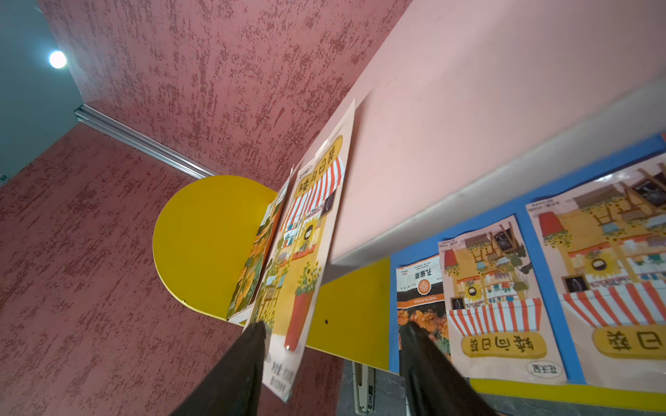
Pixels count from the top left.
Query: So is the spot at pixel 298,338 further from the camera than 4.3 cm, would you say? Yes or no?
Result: Yes
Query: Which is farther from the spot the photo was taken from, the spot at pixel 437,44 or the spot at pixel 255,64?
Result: The spot at pixel 255,64
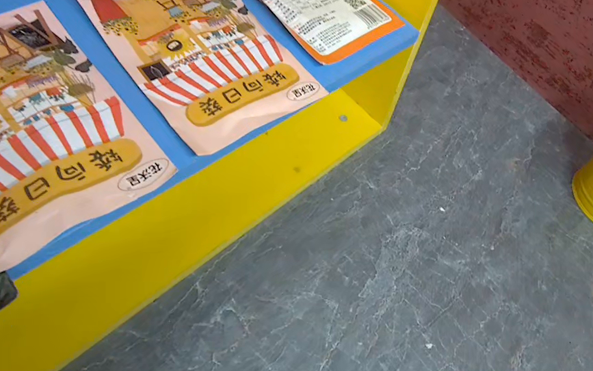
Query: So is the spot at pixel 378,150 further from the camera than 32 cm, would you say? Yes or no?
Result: Yes
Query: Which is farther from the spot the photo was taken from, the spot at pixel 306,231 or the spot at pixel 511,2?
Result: The spot at pixel 511,2
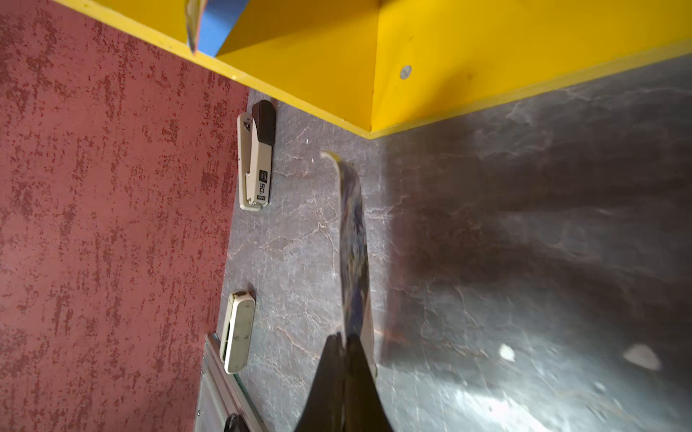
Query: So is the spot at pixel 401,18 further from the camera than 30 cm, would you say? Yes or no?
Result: No
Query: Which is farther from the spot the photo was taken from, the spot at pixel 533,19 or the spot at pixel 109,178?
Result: The spot at pixel 109,178
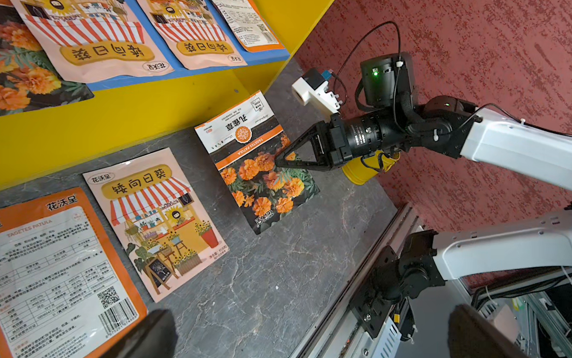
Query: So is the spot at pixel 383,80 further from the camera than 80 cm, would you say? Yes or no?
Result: No
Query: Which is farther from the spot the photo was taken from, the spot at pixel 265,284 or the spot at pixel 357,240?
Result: The spot at pixel 357,240
